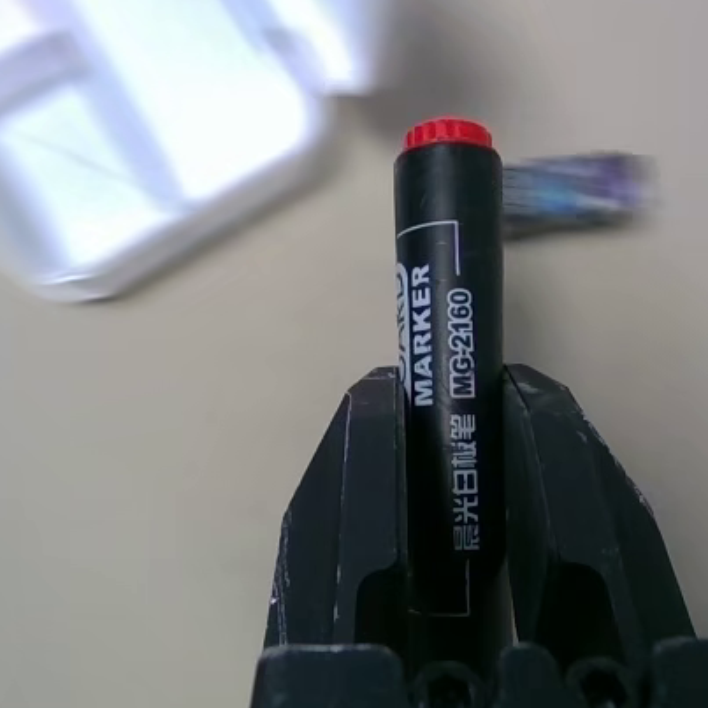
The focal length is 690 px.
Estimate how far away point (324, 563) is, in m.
0.081
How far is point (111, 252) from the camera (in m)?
0.173
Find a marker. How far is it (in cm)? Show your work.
Position in the image: (448, 166)
Opposite edges: (402, 398), (499, 396)
Span in the image = sqrt((499 - 402)**2 + (398 - 396)**2) = 97 px
Physical span ~ 1.6 cm
Depth = focal length * physical span / span in the image = 690 * 1.6 / 97 = 11.4 cm
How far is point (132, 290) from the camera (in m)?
0.180
